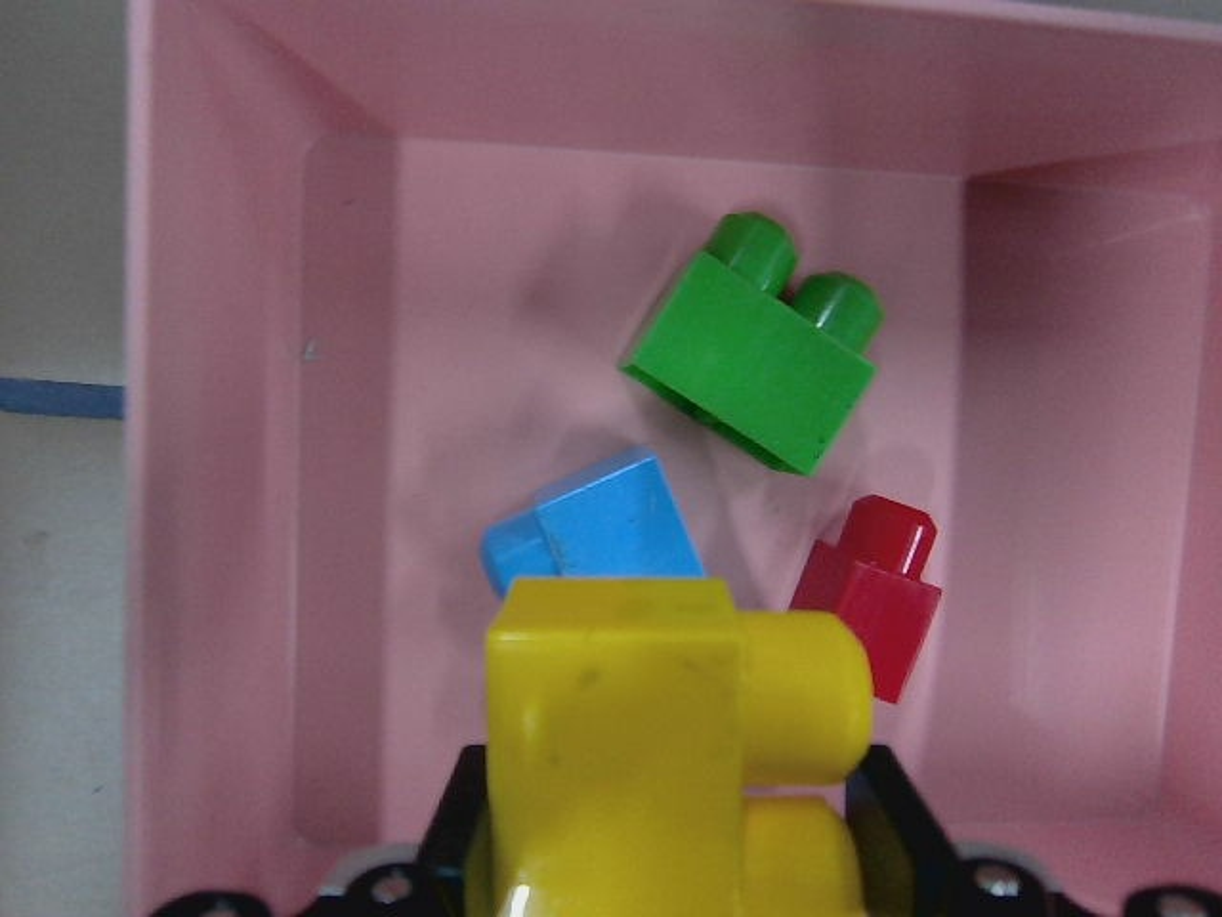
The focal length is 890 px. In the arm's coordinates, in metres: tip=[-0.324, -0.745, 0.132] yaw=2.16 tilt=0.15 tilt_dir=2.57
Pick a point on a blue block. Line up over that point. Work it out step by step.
Blue block: pixel (608, 520)
Going straight down, the gripper lands at: (684, 779)
Gap right in the picture ≈ -0.001 m
Gap up in the picture ≈ 0.036 m
Picture right, in the arm's axes = (cos(yaw), sin(yaw)) = (cos(2.16), sin(2.16)) = (-0.556, 0.831)
Picture up, in the arm's axes = (-sin(yaw), cos(yaw)) = (-0.831, -0.556)
Move = gap right * picture right + gap up * picture up = -0.001 * (-0.556, 0.831) + 0.036 * (-0.831, -0.556) = (-0.029, -0.021) m
Goal = tip + move = (-0.324, -0.745) + (-0.029, -0.021) = (-0.353, -0.766) m
Distance to move = sqrt((-0.029)^2 + (-0.021)^2) = 0.036 m
Lined up before moving (within 0.02 m)? 0.036 >= 0.02, so no
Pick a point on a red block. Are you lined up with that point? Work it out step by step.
Red block: pixel (863, 577)
Going straight down, the gripper lands at: (684, 779)
Gap right in the picture ≈ 0.075 m
Gap up in the picture ≈ 0.016 m
Picture right, in the arm's axes = (cos(yaw), sin(yaw)) = (cos(2.16), sin(2.16)) = (-0.556, 0.831)
Picture up, in the arm's axes = (-sin(yaw), cos(yaw)) = (-0.831, -0.556)
Move = gap right * picture right + gap up * picture up = 0.075 * (-0.556, 0.831) + 0.016 * (-0.831, -0.556) = (-0.055, 0.053) m
Goal = tip + move = (-0.324, -0.745) + (-0.055, 0.053) = (-0.379, -0.692) m
Distance to move = sqrt((-0.055)^2 + 0.053^2) = 0.076 m
Lined up (within 0.02 m)? 0.076 >= 0.02, so no
